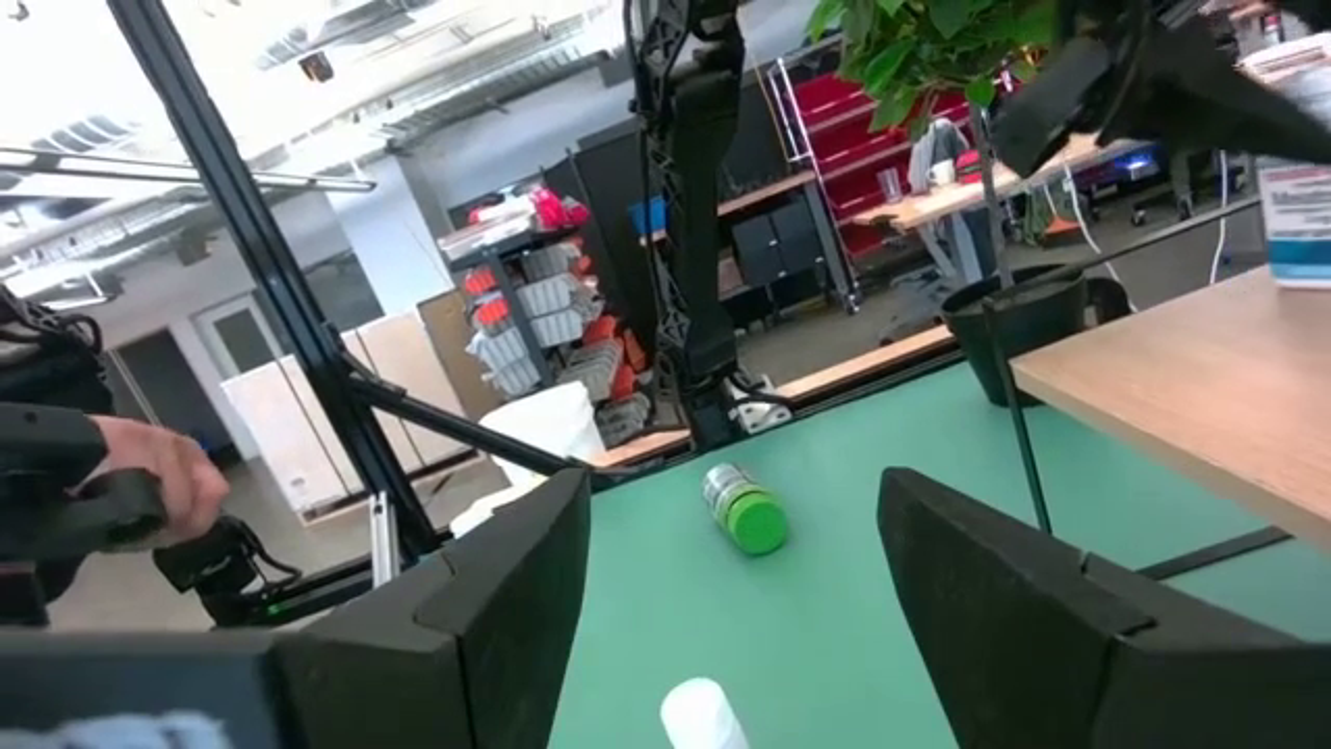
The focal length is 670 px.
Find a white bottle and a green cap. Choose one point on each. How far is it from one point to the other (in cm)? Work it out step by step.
White bottle: at (699, 718), depth: about 30.3 cm
Green cap: at (755, 521), depth: about 51.6 cm
Offset across the image: about 6.9 cm
Depth offset = 51.6 - 30.3 = 21.3 cm
Distance = sqrt(offset across the image^2 + depth offset^2) = sqrt(6.9^2 + 21.3^2) = 22.4 cm
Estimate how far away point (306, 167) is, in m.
4.425
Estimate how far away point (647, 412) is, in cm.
327.6
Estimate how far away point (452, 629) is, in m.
0.058
